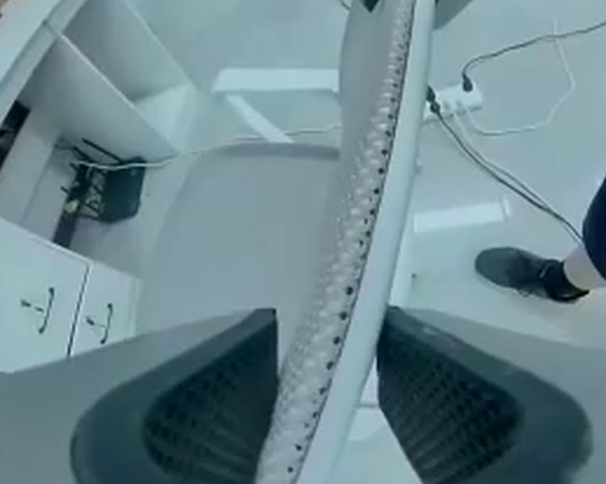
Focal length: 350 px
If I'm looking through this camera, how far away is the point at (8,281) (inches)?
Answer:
27
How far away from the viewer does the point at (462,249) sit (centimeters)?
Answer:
88
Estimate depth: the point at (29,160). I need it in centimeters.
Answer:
109
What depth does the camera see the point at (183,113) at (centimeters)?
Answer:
133
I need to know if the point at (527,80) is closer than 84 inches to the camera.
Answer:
yes
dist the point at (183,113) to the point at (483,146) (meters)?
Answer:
1.12
